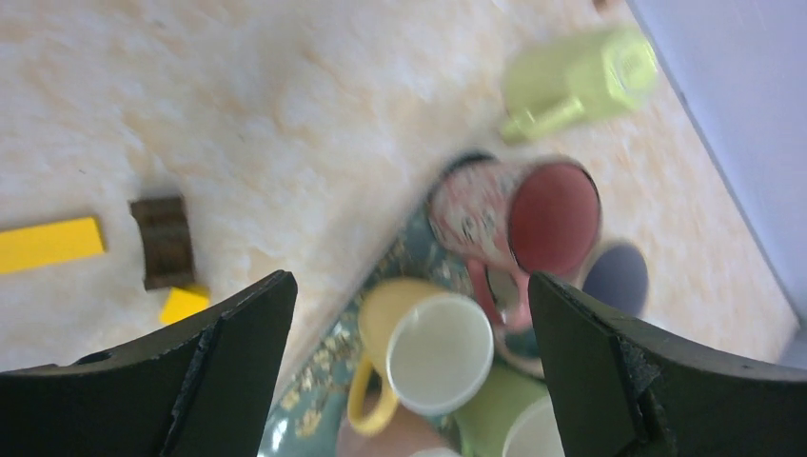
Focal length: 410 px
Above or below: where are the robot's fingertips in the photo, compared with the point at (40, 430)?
In the photo, the robot's fingertips are above the point at (40, 430).
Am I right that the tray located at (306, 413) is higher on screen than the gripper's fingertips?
No.
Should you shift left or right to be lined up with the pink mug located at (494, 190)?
Pretty sure it's right.
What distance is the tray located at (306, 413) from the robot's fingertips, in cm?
25.8 centimetres away.
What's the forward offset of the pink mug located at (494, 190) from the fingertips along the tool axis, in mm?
It's 123 millimetres.
